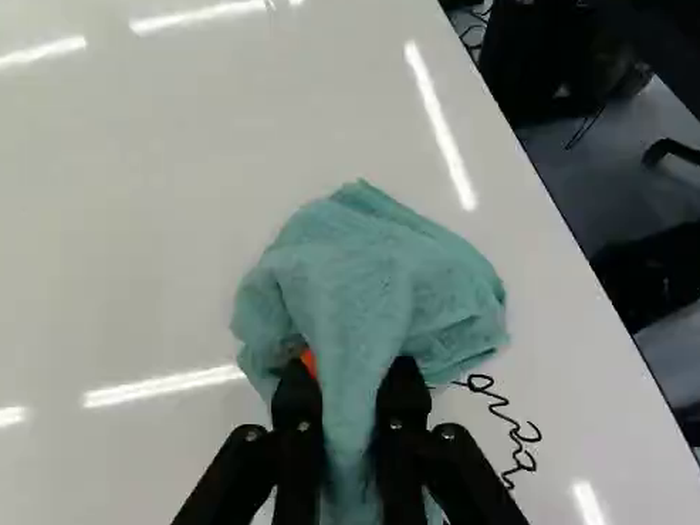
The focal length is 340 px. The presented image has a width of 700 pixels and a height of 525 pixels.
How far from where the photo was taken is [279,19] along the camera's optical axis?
378 millimetres

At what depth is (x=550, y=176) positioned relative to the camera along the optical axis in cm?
123.4

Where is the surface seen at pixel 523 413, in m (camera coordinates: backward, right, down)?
(-0.196, 0.104, 0.091)

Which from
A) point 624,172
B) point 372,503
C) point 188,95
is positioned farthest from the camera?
point 624,172

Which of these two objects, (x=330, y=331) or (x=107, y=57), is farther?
(x=107, y=57)

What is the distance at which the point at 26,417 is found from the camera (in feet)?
0.665

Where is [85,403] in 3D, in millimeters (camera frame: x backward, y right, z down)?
(-206, -168, 90)

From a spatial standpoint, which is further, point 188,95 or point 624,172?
point 624,172

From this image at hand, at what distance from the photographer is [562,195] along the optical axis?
119.4 centimetres

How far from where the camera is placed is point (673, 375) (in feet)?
3.014

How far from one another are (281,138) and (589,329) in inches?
10.85

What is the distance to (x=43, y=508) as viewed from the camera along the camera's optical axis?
0.589 ft

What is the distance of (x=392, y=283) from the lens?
14.6 centimetres

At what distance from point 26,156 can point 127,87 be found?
0.358 ft

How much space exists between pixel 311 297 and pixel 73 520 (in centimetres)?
19.8

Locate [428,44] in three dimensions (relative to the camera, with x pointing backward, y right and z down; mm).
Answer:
(-351, 77, -213)

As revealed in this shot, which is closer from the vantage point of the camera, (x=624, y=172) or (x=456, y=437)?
(x=456, y=437)

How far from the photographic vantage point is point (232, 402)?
204 mm

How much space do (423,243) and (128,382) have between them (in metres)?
0.204

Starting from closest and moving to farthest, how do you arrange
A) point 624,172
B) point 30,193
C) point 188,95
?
point 30,193 → point 188,95 → point 624,172

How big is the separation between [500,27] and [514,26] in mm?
52

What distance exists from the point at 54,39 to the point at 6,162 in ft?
0.567

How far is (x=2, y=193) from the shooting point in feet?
0.923
